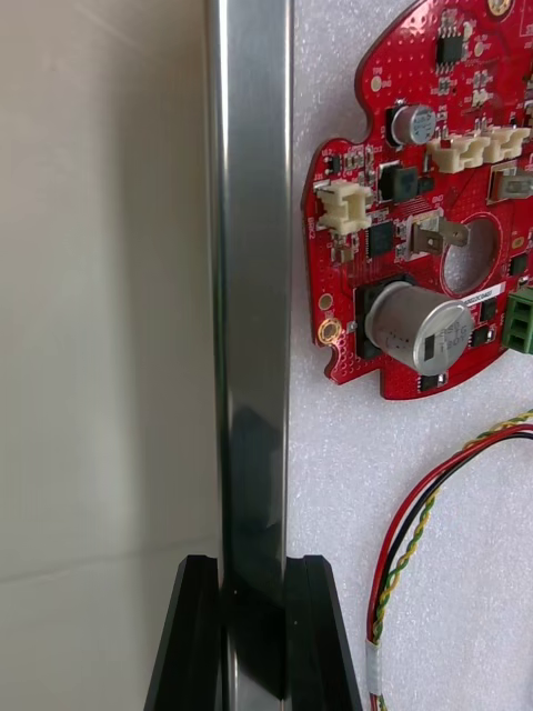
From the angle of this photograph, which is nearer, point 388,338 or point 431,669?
point 388,338

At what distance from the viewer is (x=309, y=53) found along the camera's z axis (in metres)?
0.114

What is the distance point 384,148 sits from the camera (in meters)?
0.120

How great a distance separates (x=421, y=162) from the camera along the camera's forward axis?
0.125m

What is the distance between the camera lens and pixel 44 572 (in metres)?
0.128

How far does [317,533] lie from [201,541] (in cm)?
5.3

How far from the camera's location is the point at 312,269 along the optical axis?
0.408 ft

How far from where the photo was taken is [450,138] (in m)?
0.126

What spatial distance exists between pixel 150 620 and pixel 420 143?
0.169 metres

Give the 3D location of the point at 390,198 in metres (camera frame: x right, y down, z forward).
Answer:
(0.038, -0.045, 0.124)

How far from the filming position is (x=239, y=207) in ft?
0.226

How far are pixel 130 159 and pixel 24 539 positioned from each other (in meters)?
0.107

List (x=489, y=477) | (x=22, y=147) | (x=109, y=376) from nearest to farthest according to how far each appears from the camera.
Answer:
(x=22, y=147) → (x=109, y=376) → (x=489, y=477)

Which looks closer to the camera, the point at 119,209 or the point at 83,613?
the point at 119,209

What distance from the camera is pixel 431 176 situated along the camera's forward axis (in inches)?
5.05

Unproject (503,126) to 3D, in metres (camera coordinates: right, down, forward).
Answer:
(0.075, -0.069, 0.131)

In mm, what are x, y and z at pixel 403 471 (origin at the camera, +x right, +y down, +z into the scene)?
(61, 48, 182)

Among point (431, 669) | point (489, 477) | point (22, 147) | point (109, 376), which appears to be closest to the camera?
point (22, 147)

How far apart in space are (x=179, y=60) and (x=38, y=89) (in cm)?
3.2

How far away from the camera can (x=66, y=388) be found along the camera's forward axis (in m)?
0.115

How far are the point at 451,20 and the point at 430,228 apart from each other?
5.4 cm
